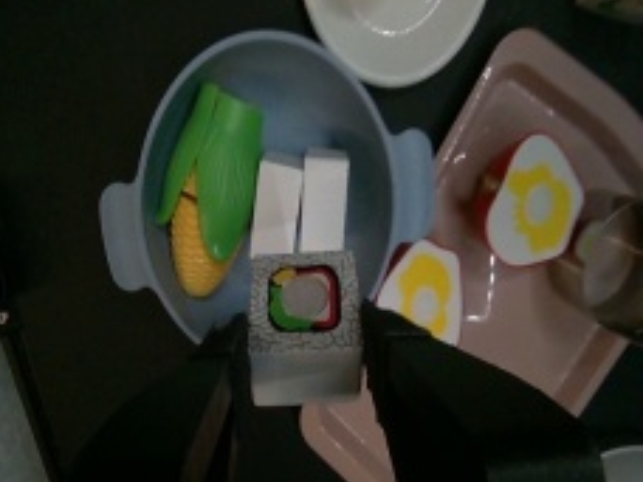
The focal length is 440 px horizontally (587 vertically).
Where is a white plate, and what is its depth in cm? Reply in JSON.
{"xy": [401, 23], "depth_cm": 23.8}
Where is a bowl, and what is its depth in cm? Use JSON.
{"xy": [308, 97], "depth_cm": 23.0}
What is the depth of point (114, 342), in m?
0.282
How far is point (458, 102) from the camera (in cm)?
24.9
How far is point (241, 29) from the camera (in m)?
0.246
